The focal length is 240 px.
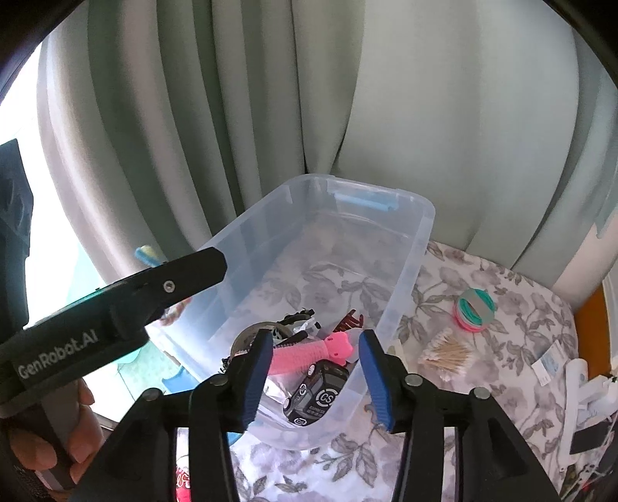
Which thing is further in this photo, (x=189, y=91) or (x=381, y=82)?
(x=381, y=82)

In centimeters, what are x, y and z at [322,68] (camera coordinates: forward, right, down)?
(26.4, 1.7, -31.3)

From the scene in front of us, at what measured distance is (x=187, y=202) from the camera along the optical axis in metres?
0.259

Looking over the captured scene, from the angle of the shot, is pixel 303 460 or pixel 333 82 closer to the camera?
pixel 303 460

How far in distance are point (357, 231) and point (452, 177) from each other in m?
0.179

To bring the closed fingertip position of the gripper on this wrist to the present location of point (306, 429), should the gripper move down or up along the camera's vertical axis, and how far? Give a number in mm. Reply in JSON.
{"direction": "down", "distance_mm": 51}

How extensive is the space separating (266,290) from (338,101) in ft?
1.096

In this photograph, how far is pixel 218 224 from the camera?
0.352 meters

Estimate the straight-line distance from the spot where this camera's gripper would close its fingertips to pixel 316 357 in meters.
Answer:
0.079

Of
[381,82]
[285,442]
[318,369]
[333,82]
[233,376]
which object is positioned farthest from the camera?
[333,82]

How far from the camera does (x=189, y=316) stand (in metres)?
0.231

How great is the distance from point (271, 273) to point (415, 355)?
10.79 inches

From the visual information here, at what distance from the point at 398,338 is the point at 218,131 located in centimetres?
40.1

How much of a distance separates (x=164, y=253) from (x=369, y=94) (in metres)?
0.357

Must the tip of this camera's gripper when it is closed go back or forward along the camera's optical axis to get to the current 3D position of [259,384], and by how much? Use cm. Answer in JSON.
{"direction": "back", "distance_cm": 4.0}

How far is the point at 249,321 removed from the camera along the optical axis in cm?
35.7

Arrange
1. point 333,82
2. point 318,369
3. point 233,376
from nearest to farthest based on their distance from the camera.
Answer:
point 233,376 < point 318,369 < point 333,82

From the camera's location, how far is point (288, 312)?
36.3 cm

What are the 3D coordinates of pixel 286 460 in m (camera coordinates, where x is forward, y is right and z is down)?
(0.212, -0.029, 0.217)

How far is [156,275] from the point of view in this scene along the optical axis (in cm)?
8.3

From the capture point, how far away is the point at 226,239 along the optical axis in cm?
25.6

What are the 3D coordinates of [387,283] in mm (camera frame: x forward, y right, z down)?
(380, 125, 17)

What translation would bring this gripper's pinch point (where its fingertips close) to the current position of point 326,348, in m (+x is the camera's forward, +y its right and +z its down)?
(0.075, 0.013, 0.030)

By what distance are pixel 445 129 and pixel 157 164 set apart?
14.72 inches

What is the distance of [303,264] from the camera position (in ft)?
1.410

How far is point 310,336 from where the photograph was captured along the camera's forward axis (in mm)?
217

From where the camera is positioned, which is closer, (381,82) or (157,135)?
(157,135)
